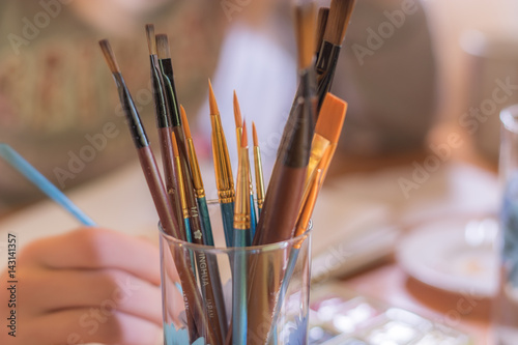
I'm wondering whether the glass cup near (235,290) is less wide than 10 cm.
yes

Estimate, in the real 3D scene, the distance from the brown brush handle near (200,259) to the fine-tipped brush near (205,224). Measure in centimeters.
2.5 cm

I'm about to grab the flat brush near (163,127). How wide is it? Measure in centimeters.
0.6 cm

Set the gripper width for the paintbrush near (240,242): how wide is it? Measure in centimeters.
0.7 cm

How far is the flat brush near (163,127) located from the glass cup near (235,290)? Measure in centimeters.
9.1 cm

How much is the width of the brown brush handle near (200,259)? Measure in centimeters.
0.9 cm

